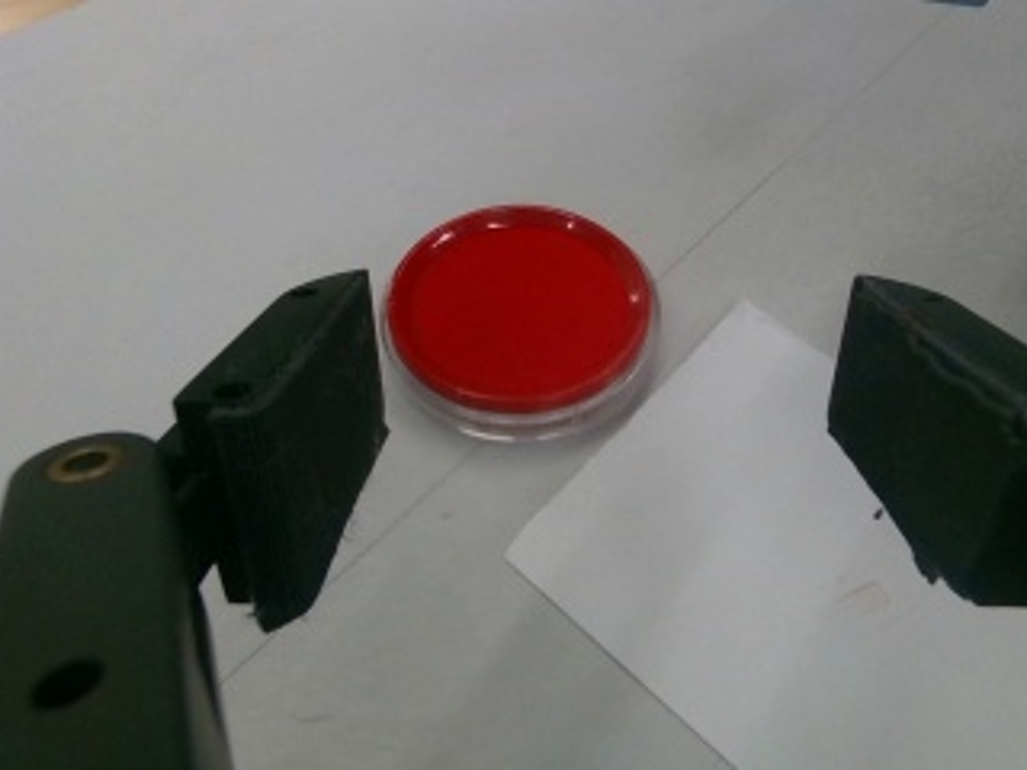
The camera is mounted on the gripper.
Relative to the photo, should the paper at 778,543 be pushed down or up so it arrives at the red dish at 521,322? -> Up.
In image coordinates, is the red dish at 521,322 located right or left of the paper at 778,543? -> Left.
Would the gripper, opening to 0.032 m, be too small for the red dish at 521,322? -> Yes.
